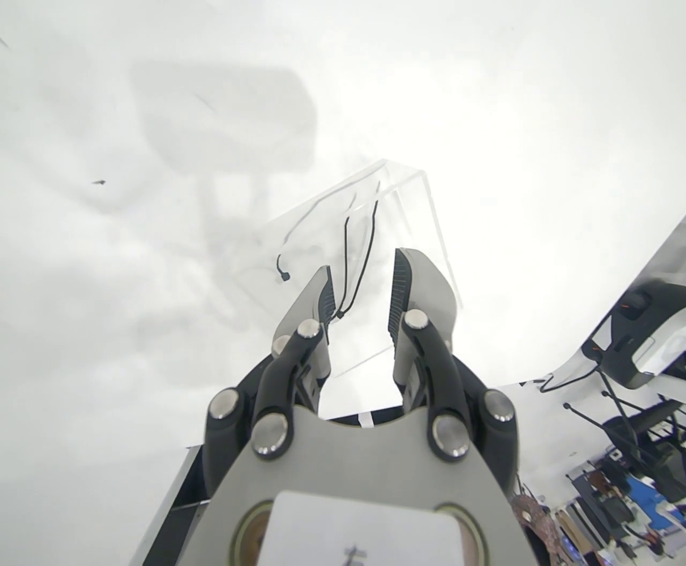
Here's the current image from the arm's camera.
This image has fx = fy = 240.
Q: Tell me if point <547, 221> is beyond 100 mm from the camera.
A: Yes.
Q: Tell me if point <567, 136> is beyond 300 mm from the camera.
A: No.
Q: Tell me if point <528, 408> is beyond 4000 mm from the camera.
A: No.
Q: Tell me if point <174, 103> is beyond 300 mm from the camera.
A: No.
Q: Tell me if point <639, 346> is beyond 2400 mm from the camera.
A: No.
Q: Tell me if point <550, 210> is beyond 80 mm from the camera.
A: Yes.
